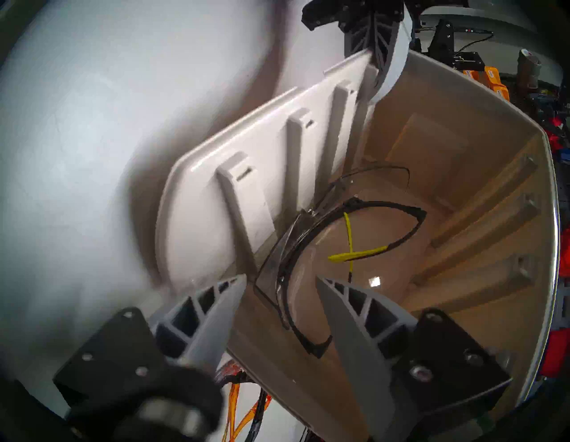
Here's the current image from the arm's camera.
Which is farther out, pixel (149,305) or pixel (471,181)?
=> pixel (471,181)
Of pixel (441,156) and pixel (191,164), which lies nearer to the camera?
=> pixel (191,164)
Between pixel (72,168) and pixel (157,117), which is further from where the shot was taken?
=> pixel (157,117)
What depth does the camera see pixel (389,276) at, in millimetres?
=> about 196 mm
